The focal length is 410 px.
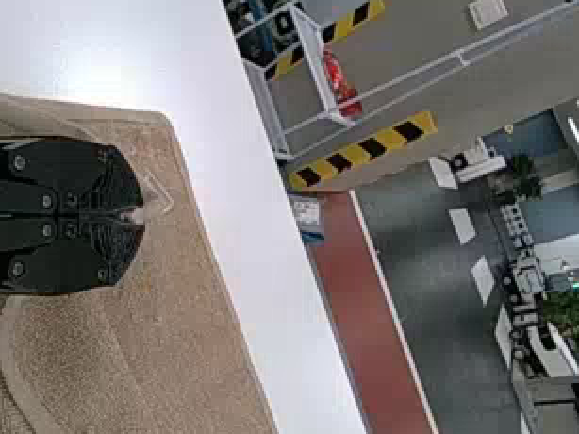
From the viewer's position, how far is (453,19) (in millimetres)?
1783

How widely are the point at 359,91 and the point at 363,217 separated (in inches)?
51.59

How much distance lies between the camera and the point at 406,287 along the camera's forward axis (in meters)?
3.406

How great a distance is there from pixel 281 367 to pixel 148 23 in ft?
1.120

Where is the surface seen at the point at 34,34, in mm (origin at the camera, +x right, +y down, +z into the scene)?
(-175, -125, 274)

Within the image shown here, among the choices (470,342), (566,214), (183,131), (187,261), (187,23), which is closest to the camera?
(187,261)

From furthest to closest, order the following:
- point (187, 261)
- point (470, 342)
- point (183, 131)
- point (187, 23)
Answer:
1. point (470, 342)
2. point (187, 23)
3. point (183, 131)
4. point (187, 261)

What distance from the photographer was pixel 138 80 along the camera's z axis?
0.341m

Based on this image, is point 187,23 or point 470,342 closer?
point 187,23

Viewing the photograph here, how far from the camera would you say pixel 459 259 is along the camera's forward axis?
18.311 ft

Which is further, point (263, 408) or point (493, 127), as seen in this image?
point (493, 127)

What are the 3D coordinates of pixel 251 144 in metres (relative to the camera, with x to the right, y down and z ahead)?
(-0.042, -0.080, 0.451)

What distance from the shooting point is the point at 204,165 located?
0.375m

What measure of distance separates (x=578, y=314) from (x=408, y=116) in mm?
7545

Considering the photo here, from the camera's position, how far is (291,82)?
219.5 centimetres

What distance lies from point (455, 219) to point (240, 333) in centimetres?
656.2

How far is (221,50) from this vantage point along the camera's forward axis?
466 mm

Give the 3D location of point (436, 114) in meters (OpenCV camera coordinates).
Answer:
(0.660, -0.463, 1.847)

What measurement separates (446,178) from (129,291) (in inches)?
292.63

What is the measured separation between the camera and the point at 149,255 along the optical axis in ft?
0.934

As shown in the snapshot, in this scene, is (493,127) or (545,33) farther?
(493,127)

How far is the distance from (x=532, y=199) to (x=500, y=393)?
30.057 ft

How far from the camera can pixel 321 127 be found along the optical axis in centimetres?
207.8
